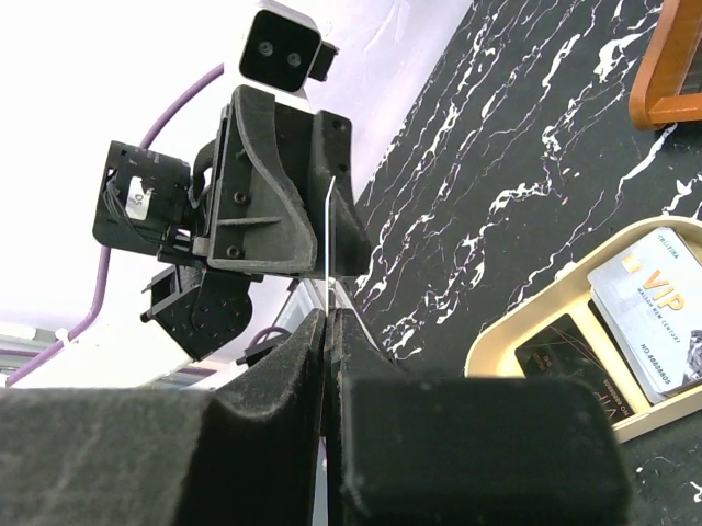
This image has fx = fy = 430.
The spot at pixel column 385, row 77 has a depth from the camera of 601 millimeters.
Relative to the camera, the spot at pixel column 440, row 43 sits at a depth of 585 millimeters.
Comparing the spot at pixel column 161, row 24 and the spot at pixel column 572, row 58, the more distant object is the spot at pixel column 161, row 24.
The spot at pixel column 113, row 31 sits 469 millimeters from the camera.
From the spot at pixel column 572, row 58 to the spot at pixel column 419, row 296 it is 272 millimeters.
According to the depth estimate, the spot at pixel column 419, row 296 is 474 millimeters from the camera.
